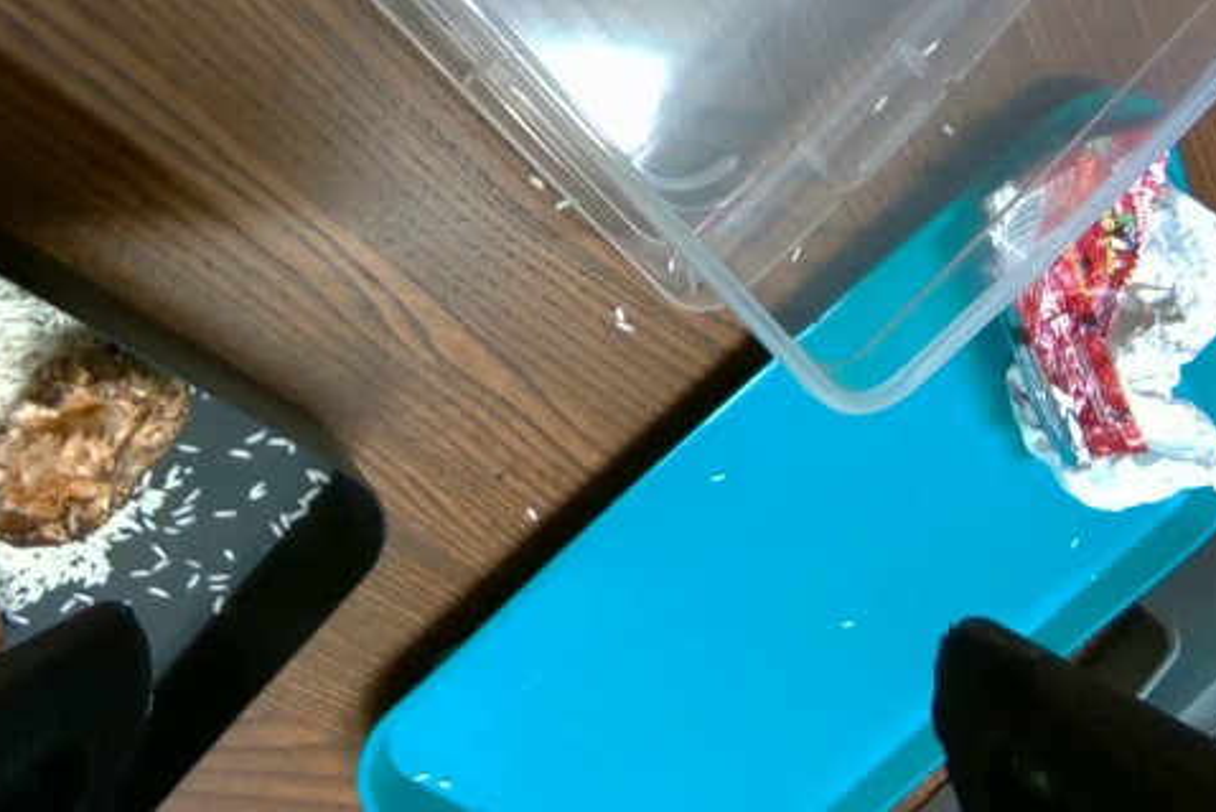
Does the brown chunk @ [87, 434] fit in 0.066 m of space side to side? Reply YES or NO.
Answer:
YES
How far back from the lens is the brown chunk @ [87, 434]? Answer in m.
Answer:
0.218 m
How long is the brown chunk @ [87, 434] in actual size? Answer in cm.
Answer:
6.3 cm
